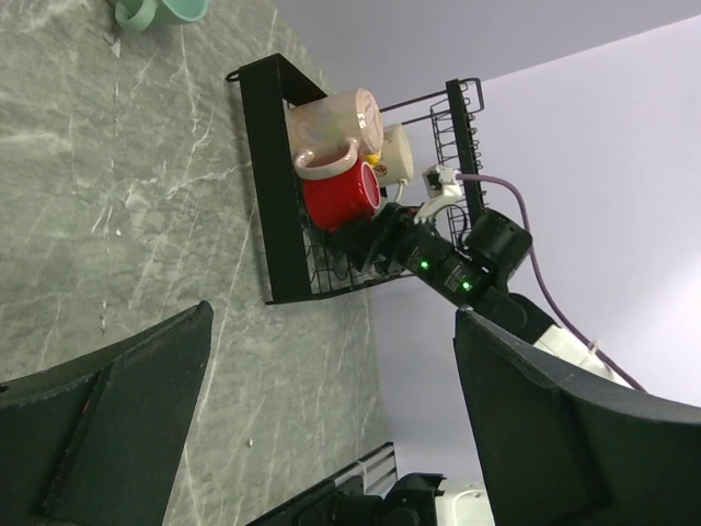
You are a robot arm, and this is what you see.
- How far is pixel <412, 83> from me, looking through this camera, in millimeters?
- 896 mm
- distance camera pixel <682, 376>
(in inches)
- 27.2 in
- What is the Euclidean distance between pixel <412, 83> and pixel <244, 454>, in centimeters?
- 77.5 cm
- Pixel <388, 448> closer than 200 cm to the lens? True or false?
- true
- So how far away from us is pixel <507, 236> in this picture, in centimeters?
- 47.8 cm
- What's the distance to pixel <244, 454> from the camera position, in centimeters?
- 42.6 cm
